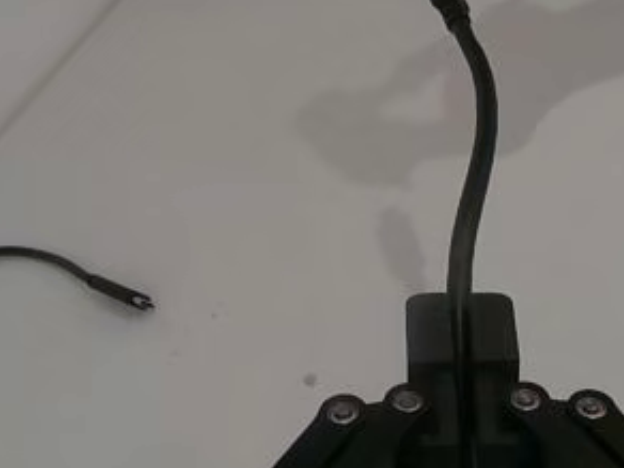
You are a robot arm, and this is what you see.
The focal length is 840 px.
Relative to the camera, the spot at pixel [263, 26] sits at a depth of 488 millimetres.
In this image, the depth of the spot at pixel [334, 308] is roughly 330 millimetres.
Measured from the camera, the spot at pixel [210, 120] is 445 millimetres away.
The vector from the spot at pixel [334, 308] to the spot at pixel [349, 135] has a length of 100 millimetres.
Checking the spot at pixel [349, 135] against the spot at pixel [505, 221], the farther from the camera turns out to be the spot at pixel [349, 135].
